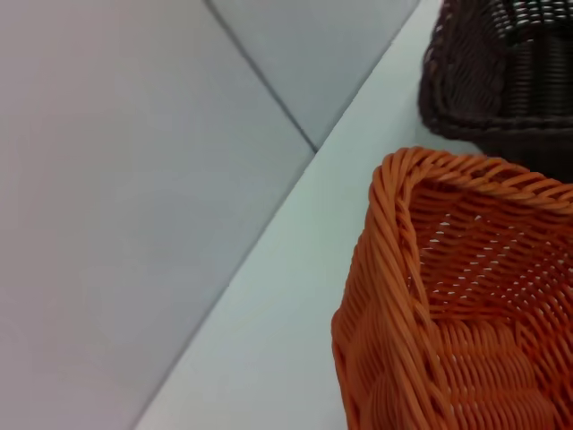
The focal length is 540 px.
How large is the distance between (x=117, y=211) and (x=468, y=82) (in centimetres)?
29.6

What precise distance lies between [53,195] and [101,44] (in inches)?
4.41

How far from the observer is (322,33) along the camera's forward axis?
538 millimetres

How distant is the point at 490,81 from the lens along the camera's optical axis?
1.540 ft

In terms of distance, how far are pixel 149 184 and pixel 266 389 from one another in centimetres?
19.2

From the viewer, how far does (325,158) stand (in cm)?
54.0

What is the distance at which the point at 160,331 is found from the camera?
49.4 centimetres

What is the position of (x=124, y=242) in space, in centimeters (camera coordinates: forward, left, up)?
(44.1, 12.6, -2.0)

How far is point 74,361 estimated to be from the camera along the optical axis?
440mm

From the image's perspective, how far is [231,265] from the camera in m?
0.528

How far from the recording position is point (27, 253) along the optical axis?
38.8cm

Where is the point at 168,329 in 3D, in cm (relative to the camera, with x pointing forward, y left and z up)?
(50.1, 10.2, -10.2)

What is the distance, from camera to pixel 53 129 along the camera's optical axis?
37.7 cm

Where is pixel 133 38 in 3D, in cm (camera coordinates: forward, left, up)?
(40.2, 10.7, 13.1)

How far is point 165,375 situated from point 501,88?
39.5cm

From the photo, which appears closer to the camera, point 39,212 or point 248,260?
point 39,212

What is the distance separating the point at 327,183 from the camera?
520mm

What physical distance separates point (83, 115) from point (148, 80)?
5.8 cm

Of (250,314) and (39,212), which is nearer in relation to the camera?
(39,212)

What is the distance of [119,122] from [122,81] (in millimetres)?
30
